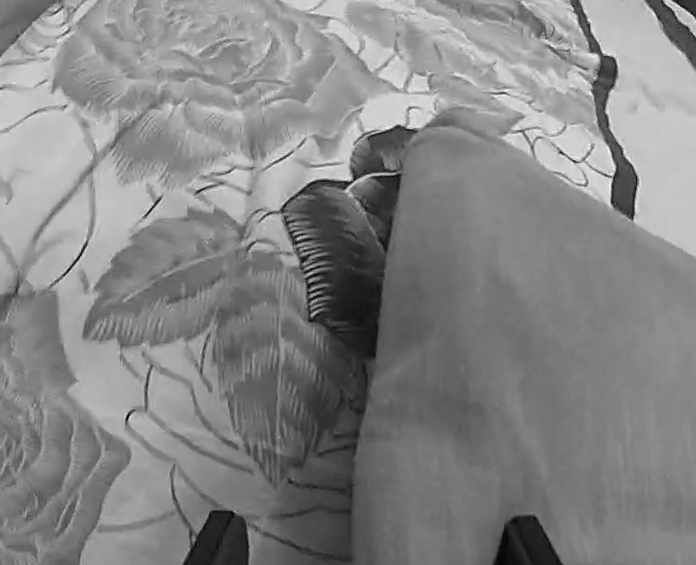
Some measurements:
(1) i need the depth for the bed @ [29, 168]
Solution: About 16.4 centimetres.
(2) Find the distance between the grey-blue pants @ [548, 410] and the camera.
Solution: About 13.0 centimetres.
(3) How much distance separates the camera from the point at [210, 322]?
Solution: About 16.8 centimetres.
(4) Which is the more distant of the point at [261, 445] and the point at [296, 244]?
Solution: The point at [296, 244].
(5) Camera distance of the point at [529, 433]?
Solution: About 12.5 centimetres.
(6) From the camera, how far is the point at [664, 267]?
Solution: About 17.2 centimetres.
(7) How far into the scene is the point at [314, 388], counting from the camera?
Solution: About 16.9 centimetres.
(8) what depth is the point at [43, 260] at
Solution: About 15.8 centimetres.
